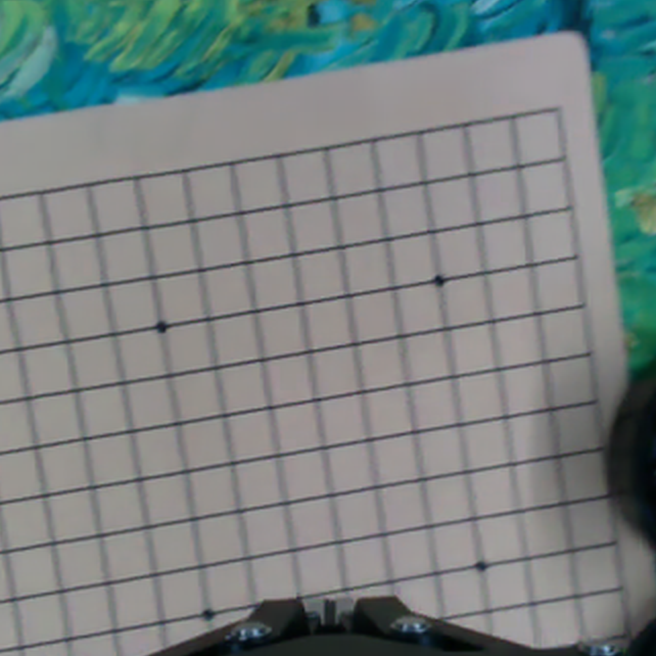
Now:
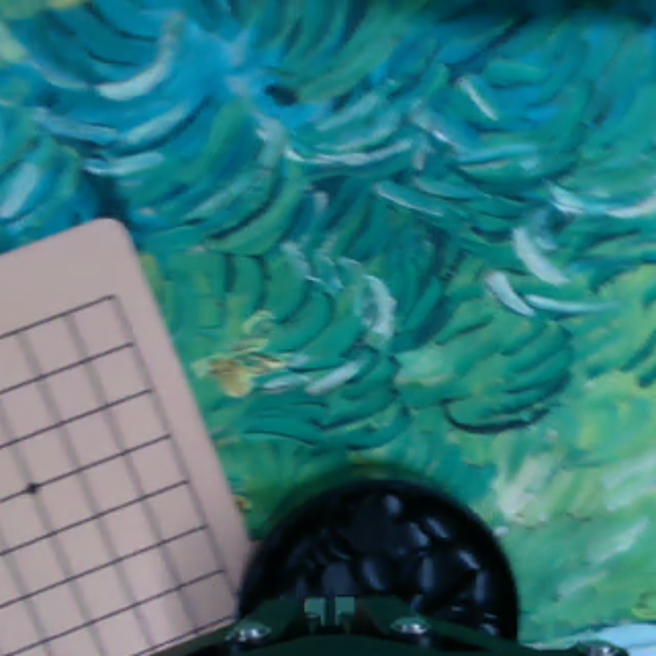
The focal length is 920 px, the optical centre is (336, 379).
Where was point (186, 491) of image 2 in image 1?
[580, 316]
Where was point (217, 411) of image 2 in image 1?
[627, 244]
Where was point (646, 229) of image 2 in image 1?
out of view
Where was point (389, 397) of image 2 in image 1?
out of view
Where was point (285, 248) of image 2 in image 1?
out of view
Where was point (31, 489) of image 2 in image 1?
[438, 281]
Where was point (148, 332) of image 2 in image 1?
[581, 151]
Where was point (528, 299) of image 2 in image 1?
out of view
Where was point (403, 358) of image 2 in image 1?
out of view
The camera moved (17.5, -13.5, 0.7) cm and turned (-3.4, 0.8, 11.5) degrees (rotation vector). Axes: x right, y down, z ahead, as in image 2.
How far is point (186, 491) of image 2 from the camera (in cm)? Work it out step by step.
In image 1: (580, 316)
Lens distortion: small
With the camera's turn undone = (580, 316) rotated by (3.4, -0.8, -11.5) degrees = (545, 215)
Parallax in x = 545 − 186 = 359 px
Pixels from centre = 545 − 336 = 209 px
Depth = (focal length × move right − pixels from centre × move ahead) / parallax = (920 × 17.5 − 209 × 0.7) / 359 = (16100 − 146.3) / 359 = 15953.7 / 359 = 44.4 cm
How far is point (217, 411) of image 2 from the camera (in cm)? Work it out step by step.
In image 1: (627, 244)
Lens distortion: small
With the camera's turn undone = (627, 244) rotated by (3.4, -0.8, -11.5) degrees = (578, 134)
Parallax in x = 578 − 217 = 361 px
Pixels from centre = 578 − 336 = 242 px
Depth = (focal length × move right − pixels from centre × move ahead) / parallax = (920 × 17.5 − 242 × 0.7) / 361 = (16100 − 169.4) / 361 = 15930.6 / 361 = 44.1 cm
